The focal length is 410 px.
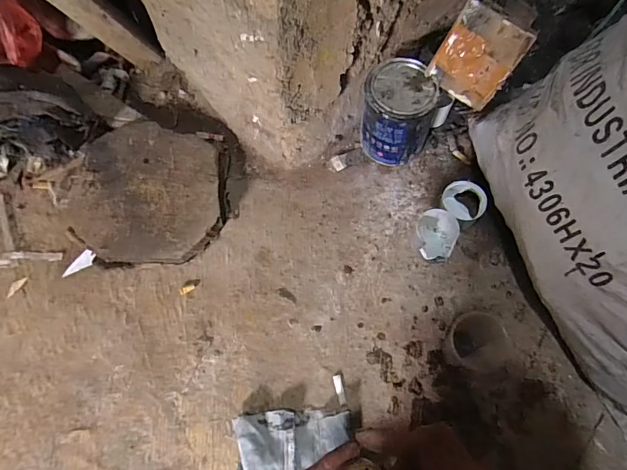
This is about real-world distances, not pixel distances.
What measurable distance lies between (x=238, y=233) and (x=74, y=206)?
22.8cm

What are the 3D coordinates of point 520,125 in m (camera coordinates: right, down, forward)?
(0.252, -0.133, 0.478)

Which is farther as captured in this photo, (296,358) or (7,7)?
(7,7)

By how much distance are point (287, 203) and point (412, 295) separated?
0.241m

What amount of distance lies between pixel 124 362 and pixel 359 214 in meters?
0.388

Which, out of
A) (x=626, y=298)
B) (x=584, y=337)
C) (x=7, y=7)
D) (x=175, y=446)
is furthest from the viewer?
(x=7, y=7)

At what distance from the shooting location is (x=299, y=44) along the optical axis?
48.8cm

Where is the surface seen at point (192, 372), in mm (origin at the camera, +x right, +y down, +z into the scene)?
(-157, 181, 552)

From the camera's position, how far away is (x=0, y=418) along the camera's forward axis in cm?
53.6

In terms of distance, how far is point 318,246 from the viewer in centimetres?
62.3

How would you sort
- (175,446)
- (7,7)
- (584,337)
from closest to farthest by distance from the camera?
1. (584,337)
2. (175,446)
3. (7,7)

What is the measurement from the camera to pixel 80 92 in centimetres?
71.5

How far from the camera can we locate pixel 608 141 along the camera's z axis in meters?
0.365

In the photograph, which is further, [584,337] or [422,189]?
[422,189]

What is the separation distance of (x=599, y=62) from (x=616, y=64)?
2.6 centimetres

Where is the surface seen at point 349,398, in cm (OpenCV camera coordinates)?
(4.8, 21.4, 53.4)

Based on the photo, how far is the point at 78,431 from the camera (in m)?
0.527

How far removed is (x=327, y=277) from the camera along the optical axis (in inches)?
23.71

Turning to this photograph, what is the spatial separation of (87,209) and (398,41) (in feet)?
1.744

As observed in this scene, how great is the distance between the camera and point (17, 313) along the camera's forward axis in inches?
23.15

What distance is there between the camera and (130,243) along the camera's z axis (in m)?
0.596

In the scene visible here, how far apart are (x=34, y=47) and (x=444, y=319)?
77.7 centimetres

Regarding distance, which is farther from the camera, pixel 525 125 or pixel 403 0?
pixel 403 0
